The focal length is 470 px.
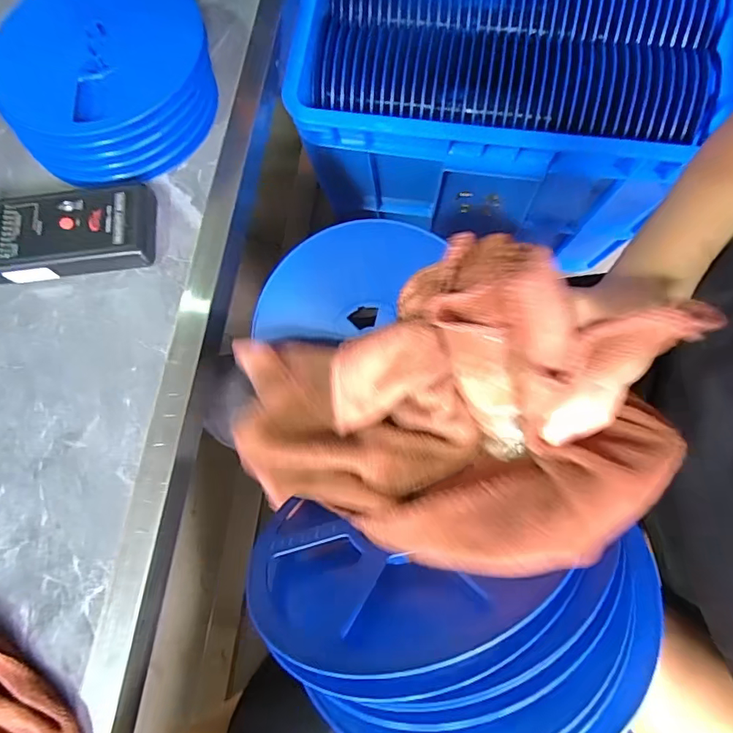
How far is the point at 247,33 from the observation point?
0.470m

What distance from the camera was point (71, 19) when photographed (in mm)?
403

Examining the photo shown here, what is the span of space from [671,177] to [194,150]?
491 millimetres

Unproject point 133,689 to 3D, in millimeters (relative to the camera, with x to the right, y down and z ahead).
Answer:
(-153, 212, 317)

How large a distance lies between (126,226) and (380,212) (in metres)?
0.416

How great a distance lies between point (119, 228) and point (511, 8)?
0.552 m

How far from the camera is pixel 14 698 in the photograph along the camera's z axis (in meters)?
0.298

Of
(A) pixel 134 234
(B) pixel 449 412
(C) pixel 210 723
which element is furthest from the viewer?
(C) pixel 210 723

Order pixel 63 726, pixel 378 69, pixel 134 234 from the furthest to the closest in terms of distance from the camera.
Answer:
pixel 378 69, pixel 134 234, pixel 63 726

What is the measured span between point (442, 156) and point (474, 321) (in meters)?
0.433

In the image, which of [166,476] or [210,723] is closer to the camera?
[166,476]

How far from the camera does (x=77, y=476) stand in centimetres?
34.7

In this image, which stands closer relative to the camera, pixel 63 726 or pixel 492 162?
pixel 63 726

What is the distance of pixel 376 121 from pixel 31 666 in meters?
0.540

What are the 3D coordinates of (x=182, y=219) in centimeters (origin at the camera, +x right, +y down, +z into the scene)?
(-15.6, -12.5, 40.3)

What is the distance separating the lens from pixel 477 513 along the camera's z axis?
0.608 feet

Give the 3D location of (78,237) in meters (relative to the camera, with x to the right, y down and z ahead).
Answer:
(-0.226, -0.101, 0.376)

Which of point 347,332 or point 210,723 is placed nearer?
point 347,332

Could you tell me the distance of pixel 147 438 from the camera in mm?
348

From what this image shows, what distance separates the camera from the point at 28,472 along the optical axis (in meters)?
0.351

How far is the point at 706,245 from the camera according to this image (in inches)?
10.07

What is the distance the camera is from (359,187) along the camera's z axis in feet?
2.274

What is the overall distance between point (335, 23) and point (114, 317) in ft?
1.491
